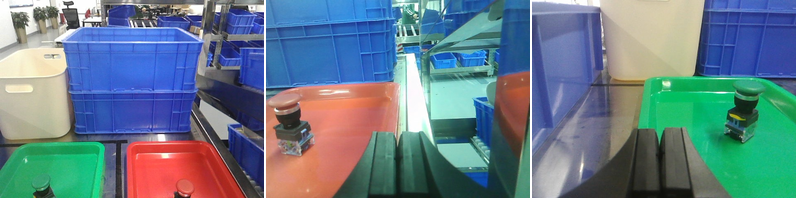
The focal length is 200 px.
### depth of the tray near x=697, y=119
about 0.325 m

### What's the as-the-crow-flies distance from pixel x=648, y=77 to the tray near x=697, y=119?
about 0.206 m

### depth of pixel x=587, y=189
about 0.064 m

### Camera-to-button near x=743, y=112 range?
about 0.258 m

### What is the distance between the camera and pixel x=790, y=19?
about 0.483 m

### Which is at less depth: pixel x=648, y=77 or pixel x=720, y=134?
pixel x=720, y=134

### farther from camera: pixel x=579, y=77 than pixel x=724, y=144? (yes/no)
yes

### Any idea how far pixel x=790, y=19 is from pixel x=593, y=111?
about 0.488 m

